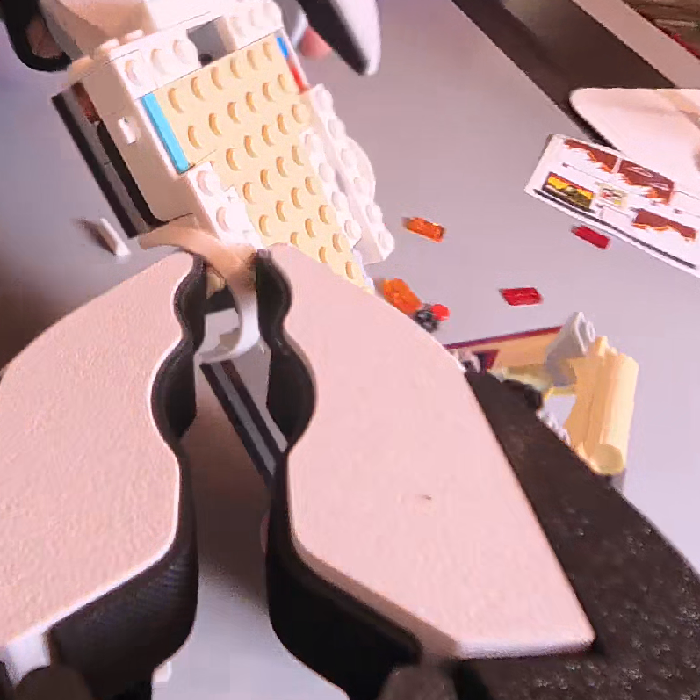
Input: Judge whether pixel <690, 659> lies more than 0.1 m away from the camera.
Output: no
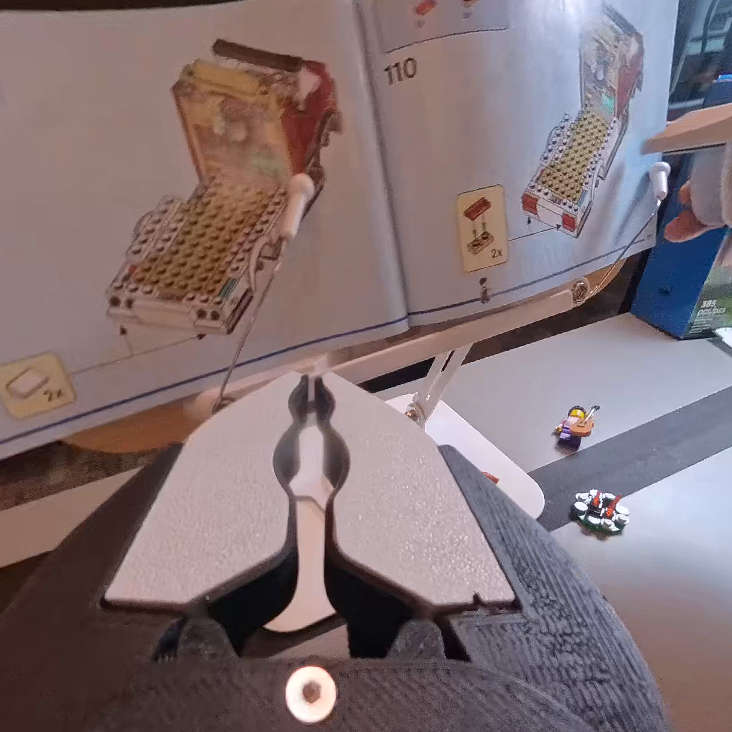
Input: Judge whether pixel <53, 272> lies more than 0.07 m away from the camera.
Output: yes
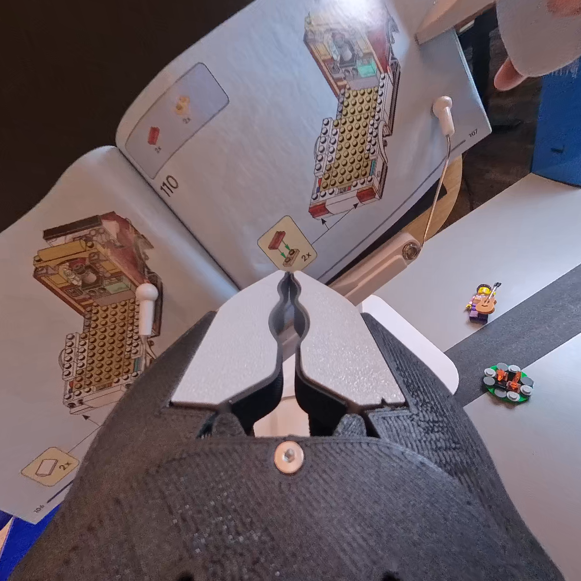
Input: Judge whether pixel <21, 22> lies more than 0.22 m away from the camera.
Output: no
